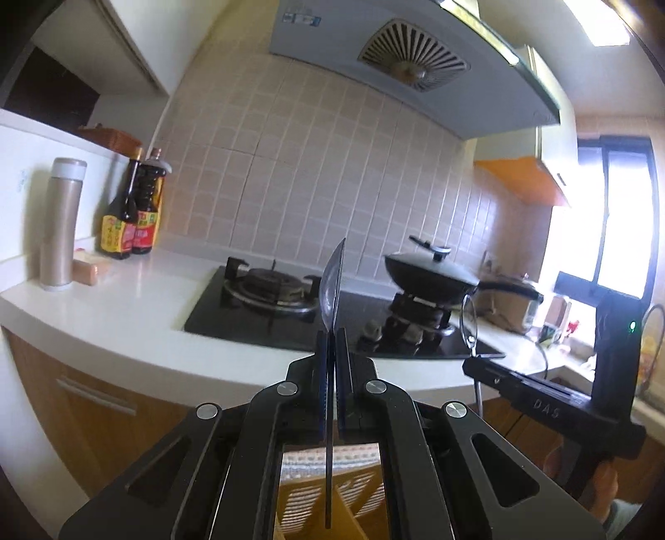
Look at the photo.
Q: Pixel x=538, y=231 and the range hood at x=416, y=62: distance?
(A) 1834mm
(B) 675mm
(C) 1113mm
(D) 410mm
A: C
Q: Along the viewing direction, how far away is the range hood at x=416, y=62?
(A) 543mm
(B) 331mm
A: A
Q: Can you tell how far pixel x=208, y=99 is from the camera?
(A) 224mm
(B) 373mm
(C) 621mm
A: C
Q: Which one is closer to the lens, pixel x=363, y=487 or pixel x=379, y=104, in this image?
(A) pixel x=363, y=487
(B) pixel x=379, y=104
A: A
